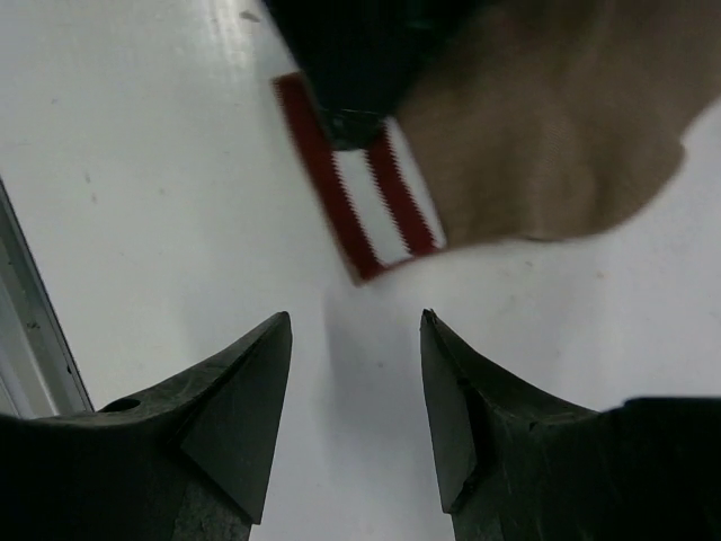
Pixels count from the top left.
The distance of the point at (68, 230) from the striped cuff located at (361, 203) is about 4.8 in.
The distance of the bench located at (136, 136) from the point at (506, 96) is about 5.6 in.
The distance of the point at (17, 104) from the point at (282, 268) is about 4.6 in.
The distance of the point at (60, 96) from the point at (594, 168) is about 8.2 in.
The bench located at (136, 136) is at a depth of 6.7 in.
